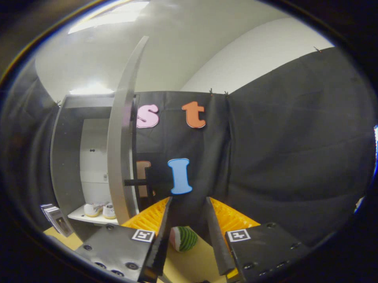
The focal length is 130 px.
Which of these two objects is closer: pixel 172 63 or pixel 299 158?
pixel 299 158

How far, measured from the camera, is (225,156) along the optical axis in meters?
0.927

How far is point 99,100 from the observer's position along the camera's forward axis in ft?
1.458

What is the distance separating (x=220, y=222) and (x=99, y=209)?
0.613m

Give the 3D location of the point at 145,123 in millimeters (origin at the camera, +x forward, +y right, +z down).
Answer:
(954, -337, -161)

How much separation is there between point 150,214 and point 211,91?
1.198 meters

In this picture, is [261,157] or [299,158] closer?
[299,158]

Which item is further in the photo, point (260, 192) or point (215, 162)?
point (215, 162)

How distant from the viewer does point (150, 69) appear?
1.695 metres

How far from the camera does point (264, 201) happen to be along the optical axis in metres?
0.583

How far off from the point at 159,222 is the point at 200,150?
850 mm

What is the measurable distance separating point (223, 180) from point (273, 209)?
0.451 m

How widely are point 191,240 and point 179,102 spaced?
1119mm

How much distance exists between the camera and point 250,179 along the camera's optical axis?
715mm

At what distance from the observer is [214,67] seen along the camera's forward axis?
1396 millimetres

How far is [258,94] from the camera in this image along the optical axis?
0.743 metres

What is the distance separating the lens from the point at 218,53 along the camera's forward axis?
1.329 meters

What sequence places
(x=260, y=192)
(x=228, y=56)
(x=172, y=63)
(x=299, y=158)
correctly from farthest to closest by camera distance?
(x=172, y=63) → (x=228, y=56) → (x=260, y=192) → (x=299, y=158)

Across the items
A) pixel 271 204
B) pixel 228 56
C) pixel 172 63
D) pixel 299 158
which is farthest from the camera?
pixel 172 63

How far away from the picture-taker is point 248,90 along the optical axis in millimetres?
836

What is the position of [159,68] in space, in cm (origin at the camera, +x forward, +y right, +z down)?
(169.9, -48.6, -133.0)

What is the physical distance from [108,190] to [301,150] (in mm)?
1052

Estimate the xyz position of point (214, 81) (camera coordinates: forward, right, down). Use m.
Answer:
(1.369, 0.290, -0.826)
